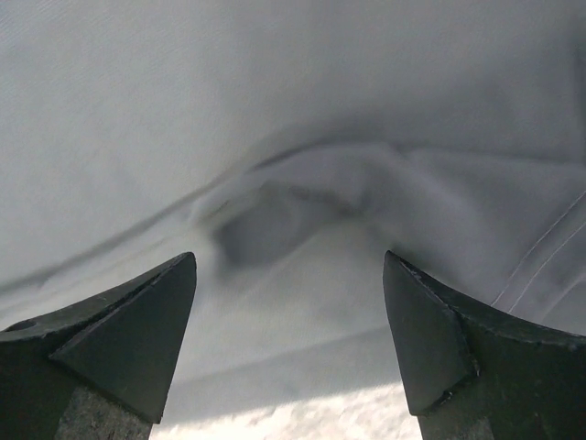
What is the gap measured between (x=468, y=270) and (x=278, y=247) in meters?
0.082

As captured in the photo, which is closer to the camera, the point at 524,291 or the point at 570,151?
the point at 570,151

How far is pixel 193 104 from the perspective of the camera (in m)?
0.141

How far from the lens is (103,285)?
0.619ft

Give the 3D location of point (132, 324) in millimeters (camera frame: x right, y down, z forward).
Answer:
(-44, 28, 94)

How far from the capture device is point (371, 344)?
0.577 feet

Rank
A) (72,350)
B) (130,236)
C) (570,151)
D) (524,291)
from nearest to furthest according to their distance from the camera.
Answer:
(72,350) → (570,151) → (524,291) → (130,236)

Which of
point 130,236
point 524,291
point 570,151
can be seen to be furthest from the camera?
point 130,236

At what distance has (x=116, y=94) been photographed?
144mm

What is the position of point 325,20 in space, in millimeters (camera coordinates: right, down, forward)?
(9, -67, 122)

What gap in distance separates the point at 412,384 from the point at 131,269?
0.142 m

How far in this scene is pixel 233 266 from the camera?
0.170 metres

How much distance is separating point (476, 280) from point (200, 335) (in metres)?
0.140

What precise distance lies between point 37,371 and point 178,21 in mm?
119

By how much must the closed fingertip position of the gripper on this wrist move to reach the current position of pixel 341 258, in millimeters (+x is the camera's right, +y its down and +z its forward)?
(23, -1, 10)

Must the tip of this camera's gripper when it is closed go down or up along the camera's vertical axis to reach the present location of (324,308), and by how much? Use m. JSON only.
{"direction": "down", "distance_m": 0.024}

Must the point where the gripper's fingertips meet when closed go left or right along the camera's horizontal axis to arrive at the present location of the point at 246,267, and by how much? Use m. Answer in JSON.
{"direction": "left", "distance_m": 0.020}

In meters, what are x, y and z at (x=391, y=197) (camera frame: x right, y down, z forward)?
(0.036, -0.008, 0.144)

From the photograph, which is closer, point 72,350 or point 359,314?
point 72,350

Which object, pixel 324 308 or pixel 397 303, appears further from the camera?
pixel 324 308

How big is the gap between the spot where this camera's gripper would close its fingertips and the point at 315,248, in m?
0.016

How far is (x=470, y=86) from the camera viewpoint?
0.403 ft

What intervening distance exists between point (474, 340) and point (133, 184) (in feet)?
0.482

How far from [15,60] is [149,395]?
5.61 inches

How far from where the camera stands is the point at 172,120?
14.5 centimetres

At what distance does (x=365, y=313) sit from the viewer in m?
0.169

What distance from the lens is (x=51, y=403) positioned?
6.6 centimetres
